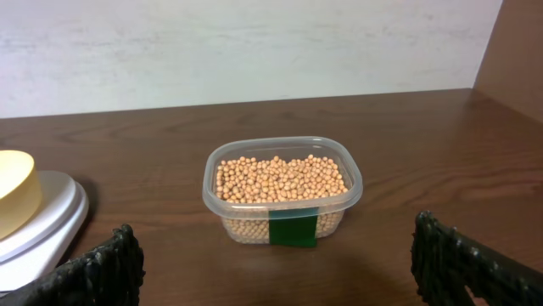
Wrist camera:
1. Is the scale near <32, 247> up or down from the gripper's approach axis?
Down
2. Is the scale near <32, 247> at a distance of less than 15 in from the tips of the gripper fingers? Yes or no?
Yes
